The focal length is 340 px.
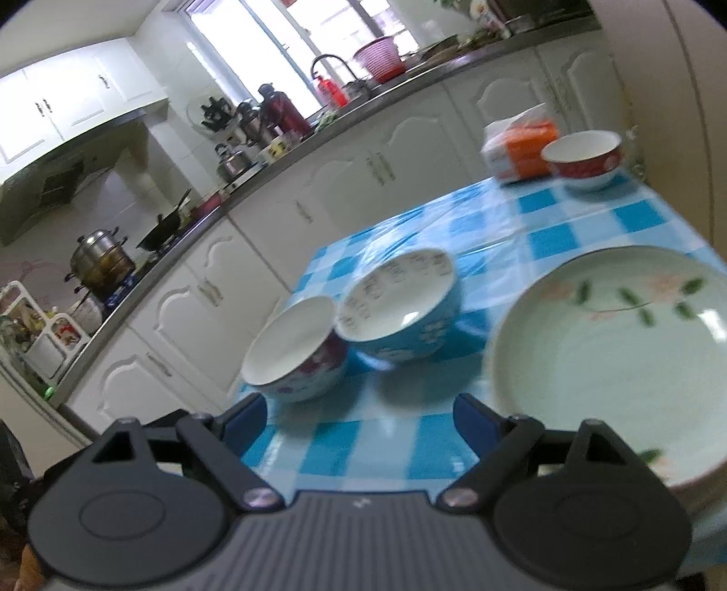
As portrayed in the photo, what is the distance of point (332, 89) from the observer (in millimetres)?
1469

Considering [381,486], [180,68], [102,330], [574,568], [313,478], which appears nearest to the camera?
[574,568]

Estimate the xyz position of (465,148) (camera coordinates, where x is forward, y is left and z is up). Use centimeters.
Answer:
(113.4, -38.8, 64.4)

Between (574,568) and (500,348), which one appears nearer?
(574,568)

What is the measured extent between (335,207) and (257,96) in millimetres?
947

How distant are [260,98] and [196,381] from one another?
153.4 centimetres

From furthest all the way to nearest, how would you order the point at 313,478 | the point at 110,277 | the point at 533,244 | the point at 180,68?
the point at 180,68 > the point at 110,277 > the point at 533,244 > the point at 313,478

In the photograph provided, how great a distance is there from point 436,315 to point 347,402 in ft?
0.422

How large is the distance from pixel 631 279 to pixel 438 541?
0.224 meters

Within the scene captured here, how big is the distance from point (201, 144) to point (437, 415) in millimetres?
2046

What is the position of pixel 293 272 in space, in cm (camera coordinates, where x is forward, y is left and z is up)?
(171.4, 35.6, 23.7)

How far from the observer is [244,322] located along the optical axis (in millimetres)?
1502

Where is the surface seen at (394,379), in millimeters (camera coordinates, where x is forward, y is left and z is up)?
(306, -28, -56)

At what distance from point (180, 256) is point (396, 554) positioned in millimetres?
1491

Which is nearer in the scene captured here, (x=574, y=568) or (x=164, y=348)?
(x=574, y=568)

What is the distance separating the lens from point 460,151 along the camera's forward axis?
114.6 centimetres

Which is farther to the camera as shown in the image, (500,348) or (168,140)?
(168,140)

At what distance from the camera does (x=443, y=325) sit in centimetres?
25.1

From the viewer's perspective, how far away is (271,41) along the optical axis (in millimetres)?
1391

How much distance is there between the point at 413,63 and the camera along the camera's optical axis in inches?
50.60

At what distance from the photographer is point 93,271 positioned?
106.0 cm

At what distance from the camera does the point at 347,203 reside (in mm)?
1401

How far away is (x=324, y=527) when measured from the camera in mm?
48
